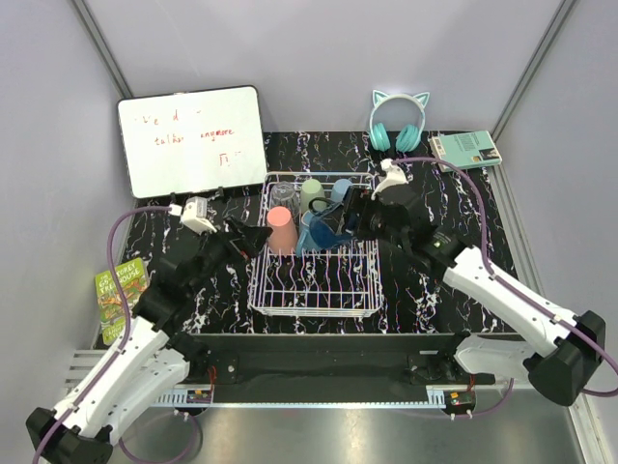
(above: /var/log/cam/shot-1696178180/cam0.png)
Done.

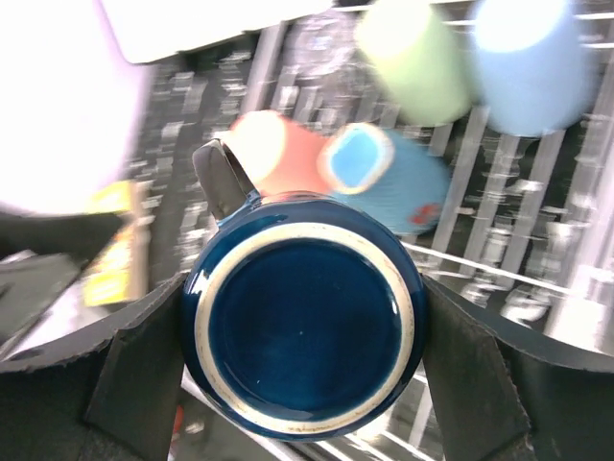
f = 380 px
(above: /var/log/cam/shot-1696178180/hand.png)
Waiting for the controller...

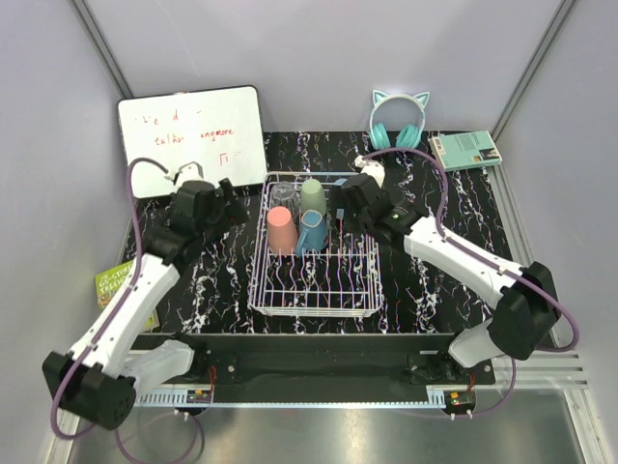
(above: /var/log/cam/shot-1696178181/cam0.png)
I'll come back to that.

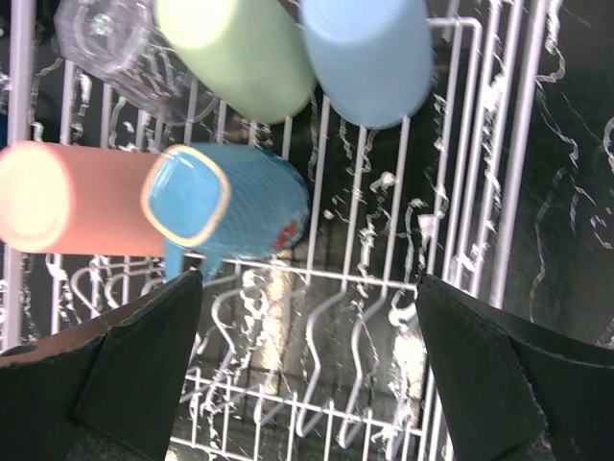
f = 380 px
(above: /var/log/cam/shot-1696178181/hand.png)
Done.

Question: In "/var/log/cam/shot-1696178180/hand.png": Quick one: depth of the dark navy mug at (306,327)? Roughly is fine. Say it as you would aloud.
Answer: twelve centimetres

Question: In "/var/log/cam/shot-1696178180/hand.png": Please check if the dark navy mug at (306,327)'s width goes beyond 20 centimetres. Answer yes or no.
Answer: no

